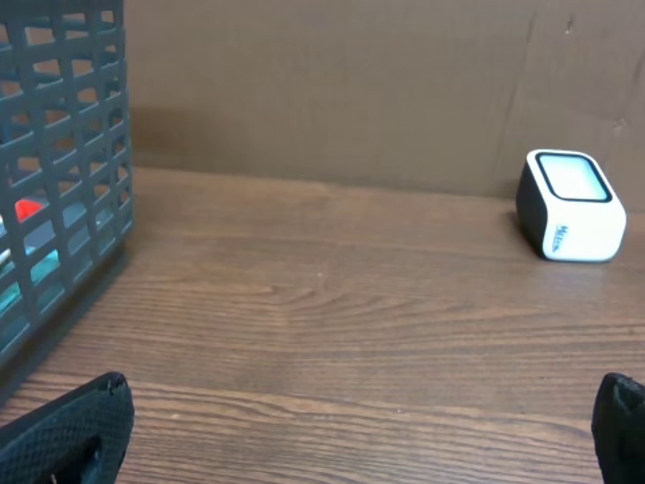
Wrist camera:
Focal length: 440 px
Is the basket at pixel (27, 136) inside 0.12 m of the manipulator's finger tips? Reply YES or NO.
NO

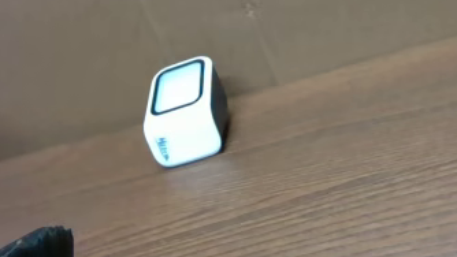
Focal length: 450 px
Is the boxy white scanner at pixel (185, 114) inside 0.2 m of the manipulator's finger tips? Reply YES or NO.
NO

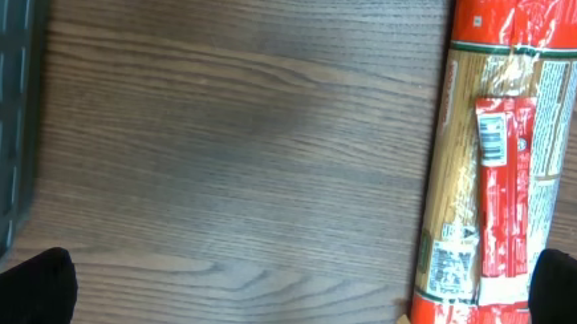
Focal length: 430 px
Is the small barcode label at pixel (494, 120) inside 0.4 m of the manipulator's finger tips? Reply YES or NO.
YES

